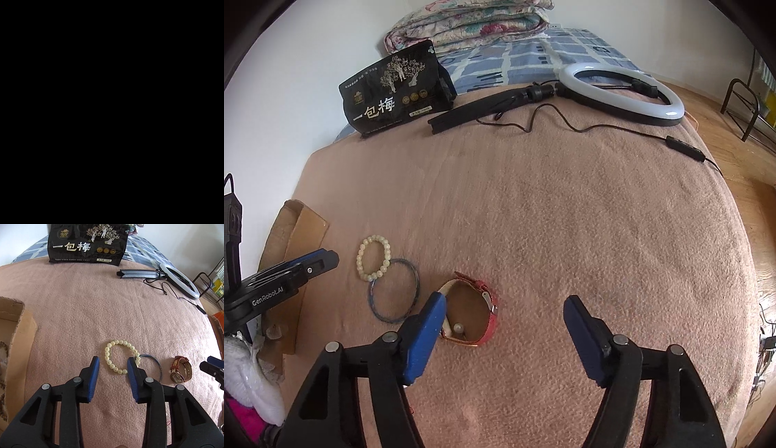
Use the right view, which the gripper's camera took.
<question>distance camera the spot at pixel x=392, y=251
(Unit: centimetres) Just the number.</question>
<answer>22.0</answer>
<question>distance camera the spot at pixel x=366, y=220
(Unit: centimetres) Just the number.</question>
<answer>25.3</answer>
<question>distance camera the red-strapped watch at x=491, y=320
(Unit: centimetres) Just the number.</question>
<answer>15.6</answer>
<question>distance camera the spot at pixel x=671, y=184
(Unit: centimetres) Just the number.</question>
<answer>18.6</answer>
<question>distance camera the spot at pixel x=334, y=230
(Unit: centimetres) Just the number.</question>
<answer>26.4</answer>
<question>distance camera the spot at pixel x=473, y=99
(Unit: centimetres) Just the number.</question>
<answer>33.3</answer>
